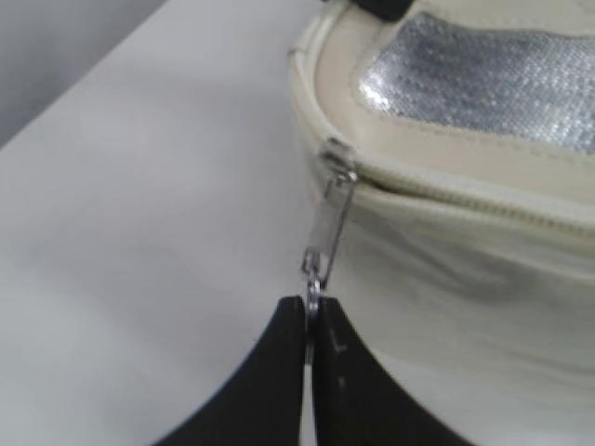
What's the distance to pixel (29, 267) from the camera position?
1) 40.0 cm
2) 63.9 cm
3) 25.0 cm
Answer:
3
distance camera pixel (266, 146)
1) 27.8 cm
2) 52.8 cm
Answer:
1
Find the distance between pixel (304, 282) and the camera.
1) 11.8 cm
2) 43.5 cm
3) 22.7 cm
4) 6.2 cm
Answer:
3
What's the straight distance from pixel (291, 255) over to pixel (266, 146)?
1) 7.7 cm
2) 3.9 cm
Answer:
1
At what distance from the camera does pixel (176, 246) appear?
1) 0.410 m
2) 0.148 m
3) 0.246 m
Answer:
3
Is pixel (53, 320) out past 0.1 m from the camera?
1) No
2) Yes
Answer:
2
